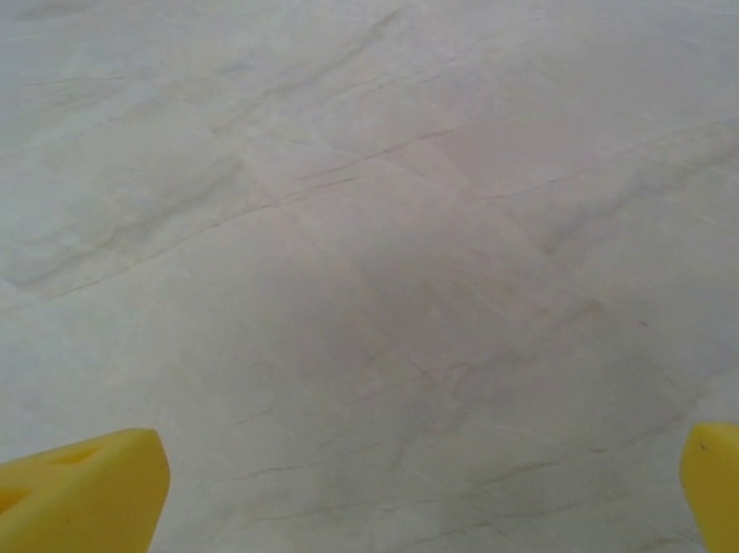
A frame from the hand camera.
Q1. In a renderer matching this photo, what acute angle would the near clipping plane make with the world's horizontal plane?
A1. 26 degrees

